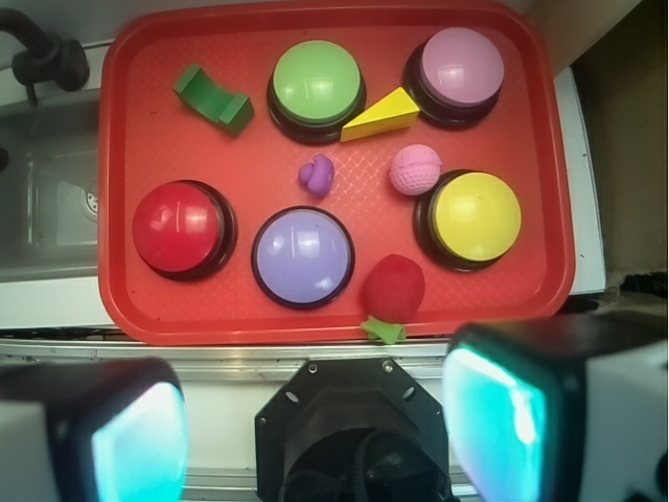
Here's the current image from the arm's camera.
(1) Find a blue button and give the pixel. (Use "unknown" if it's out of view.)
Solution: (301, 254)
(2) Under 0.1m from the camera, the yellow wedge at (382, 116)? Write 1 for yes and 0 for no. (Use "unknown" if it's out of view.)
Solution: 0
